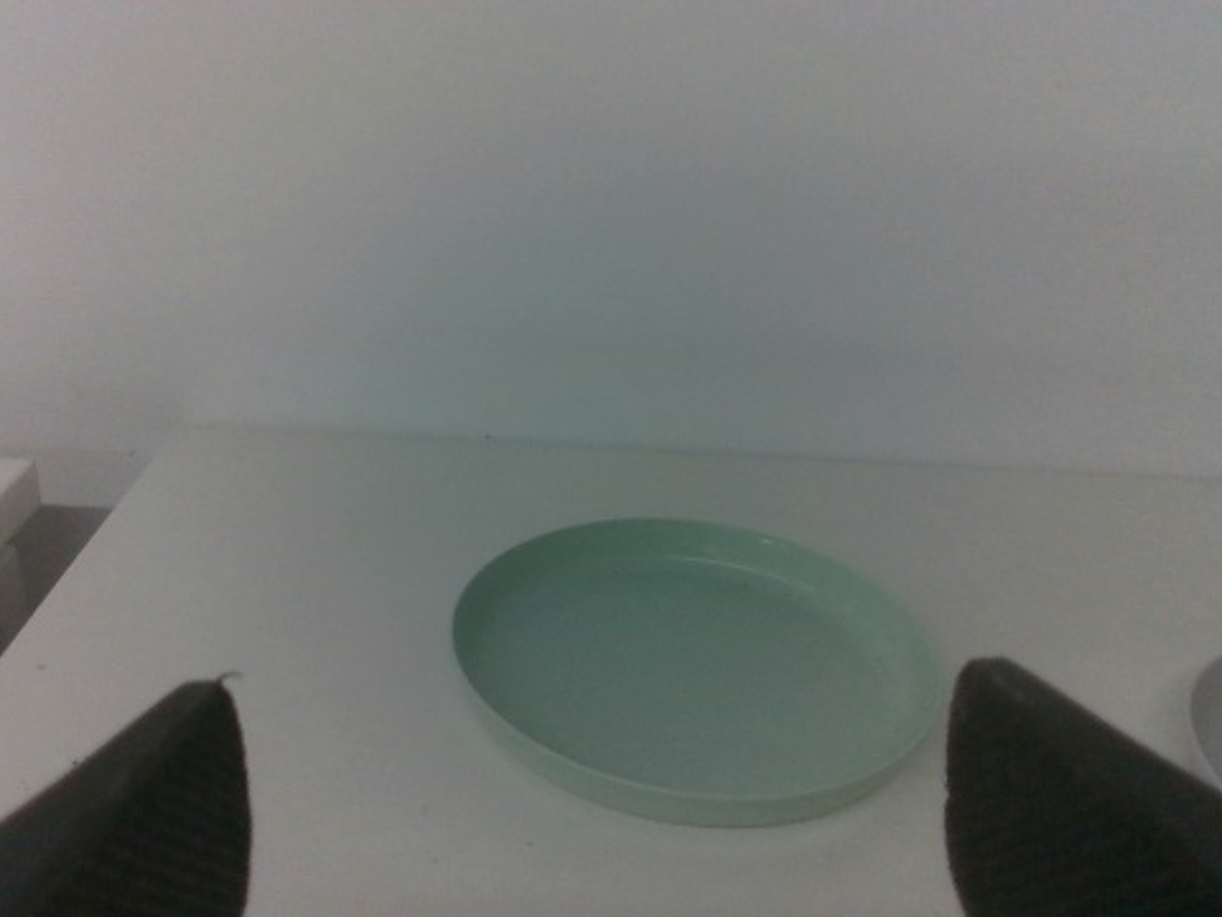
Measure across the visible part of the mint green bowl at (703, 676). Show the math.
Real span ≈ 18.9 cm
Opposite edges: (464, 672), (940, 672)
Span in the image = 940 − 464 = 476 px
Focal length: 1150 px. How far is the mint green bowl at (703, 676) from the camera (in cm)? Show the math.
Depth = focal length × real span / span in the image = 1150 × 18.9 / 476 = 45.7 cm
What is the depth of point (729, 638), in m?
0.488
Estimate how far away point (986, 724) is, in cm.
10.9
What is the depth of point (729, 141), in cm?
58.6
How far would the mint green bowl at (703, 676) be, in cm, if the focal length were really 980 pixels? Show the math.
Depth = focal length × real span / span in the image = 980 × 18.9 / 476 = 38.9 cm
